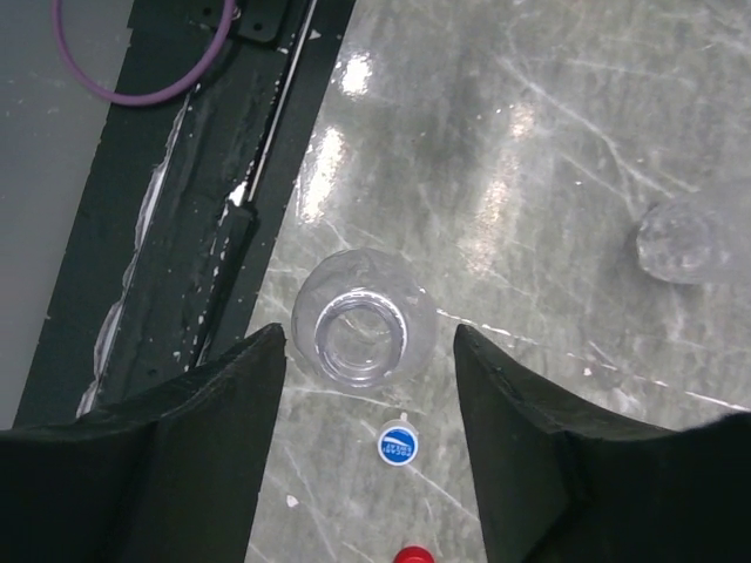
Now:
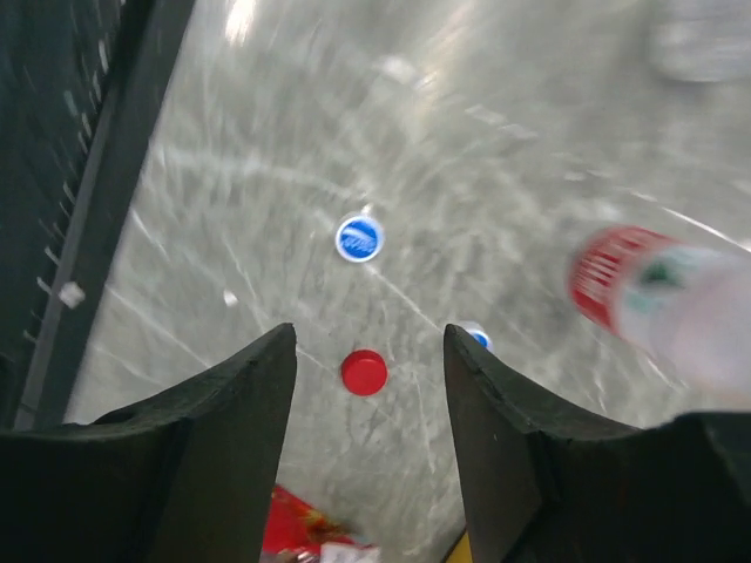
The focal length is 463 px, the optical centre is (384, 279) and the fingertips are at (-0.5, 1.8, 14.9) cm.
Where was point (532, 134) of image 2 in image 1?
[542, 340]
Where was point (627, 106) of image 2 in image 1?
[623, 307]
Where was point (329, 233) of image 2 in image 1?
[373, 440]
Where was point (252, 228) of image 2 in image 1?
[309, 439]
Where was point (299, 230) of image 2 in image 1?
[348, 438]
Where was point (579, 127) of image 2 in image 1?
[583, 330]
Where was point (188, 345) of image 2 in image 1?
[258, 547]
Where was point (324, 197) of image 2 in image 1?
[367, 409]
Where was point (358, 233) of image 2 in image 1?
[397, 440]
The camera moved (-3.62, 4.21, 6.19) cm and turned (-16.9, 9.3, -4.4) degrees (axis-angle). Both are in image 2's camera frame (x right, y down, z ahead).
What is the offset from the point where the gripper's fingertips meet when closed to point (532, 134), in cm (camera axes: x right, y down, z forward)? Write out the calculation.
Same point in image 1: (542, 340)
Lens distortion: small
With the camera's turn undone = (542, 340) rotated by (16.9, -9.3, 4.4) degrees = (462, 211)
Shift in y = 211 - 134 = 77 px
Pixels from centre = 211 - 279 = -68 px
Depth = (focal length · move down - pixels from centre · move ahead) / shift = (463 · 4.21 - (-68) · 6.19) / 77 = (1949.23 - (-420.92)) / 77 = 2370.15 / 77 = 30.8 cm
Right of the camera = (x - centre x) · depth / focal length = (532 - 384) · 30.8 / 463 = 9.8 cm
Down from the camera = (y - centre y) · depth / focal length = (134 - 279) · 30.8 / 463 = -9.6 cm
From the fingertips = (right, down, depth) - fingertips = (9.8, -9.6, 30.8) - (-0.5, 1.8, 14.9) = (10.3, -11.4, 15.9) cm
If I closed now, would that point be between the fingertips? no
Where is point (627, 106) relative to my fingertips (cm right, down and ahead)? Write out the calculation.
Same point in image 1: (623, 307)
Lens distortion: small
With the camera's turn undone = (623, 307) rotated by (16.9, -9.3, 4.4) degrees = (540, 186)
Shift in x = 540 - 627 = -87 px
Pixels from centre = 540 - 384 = 156 px
Depth = (focal length · move right - pixels from centre · move ahead) / shift = (463 · (-3.62) - 156 · 6.19) / (-87) = (-1676.06 - 965.64) / (-87) = -2641.7 / (-87) = 30.4 cm
Right of the camera ≈ 16.1 cm
Down from the camera ≈ -11.5 cm
From the fingertips = (right, down, depth) - fingertips = (16.1, -11.5, 30.4) - (-0.5, 1.8, 14.9) = (16.6, -13.3, 15.5) cm
If I closed now, would that point be between the fingertips? no
